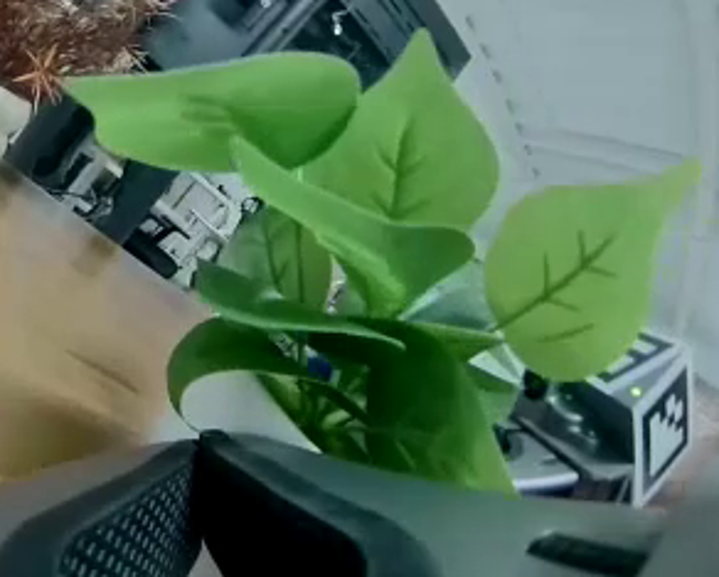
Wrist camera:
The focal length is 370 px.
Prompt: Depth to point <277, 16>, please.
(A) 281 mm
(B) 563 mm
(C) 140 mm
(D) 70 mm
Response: (B) 563 mm

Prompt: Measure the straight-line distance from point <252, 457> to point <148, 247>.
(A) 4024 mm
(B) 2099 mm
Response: (B) 2099 mm

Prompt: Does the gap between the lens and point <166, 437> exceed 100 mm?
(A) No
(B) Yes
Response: (B) Yes

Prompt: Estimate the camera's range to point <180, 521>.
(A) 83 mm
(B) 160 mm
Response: (A) 83 mm

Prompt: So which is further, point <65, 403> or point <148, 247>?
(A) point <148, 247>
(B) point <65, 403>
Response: (A) point <148, 247>

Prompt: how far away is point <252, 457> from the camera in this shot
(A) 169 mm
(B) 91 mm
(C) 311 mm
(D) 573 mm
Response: (B) 91 mm

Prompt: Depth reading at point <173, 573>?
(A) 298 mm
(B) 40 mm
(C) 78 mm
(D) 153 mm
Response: (C) 78 mm

